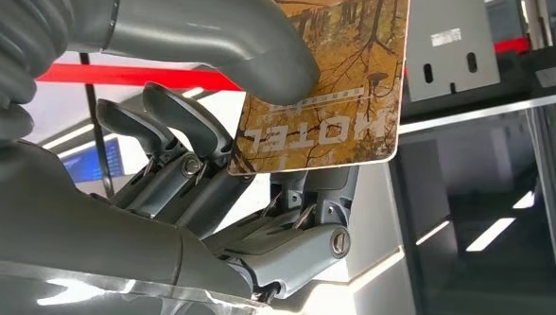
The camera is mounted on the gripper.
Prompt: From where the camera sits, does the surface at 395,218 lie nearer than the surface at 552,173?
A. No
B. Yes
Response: A. No

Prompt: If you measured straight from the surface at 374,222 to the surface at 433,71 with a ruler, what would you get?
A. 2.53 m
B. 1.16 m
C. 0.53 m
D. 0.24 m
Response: A. 2.53 m

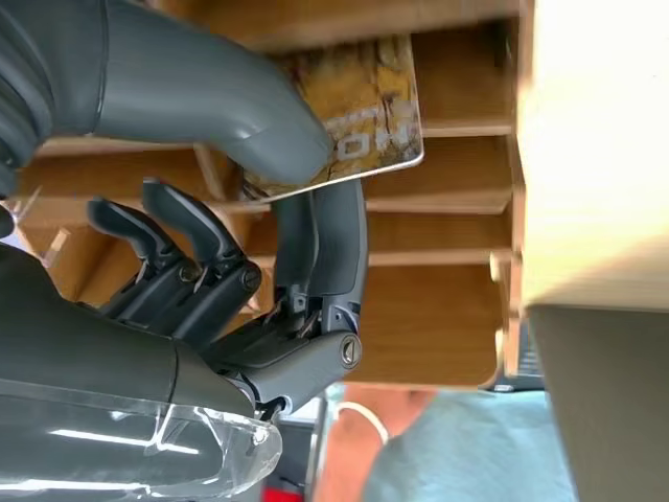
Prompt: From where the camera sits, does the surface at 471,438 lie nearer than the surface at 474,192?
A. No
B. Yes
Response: A. No

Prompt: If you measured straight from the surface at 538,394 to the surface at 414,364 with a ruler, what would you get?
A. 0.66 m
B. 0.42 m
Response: B. 0.42 m

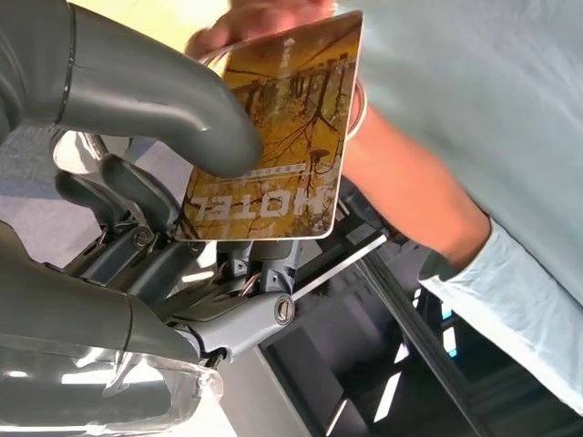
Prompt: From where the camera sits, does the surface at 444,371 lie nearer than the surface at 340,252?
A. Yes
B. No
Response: B. No

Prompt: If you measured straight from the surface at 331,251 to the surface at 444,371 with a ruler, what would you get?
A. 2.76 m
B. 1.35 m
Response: A. 2.76 m

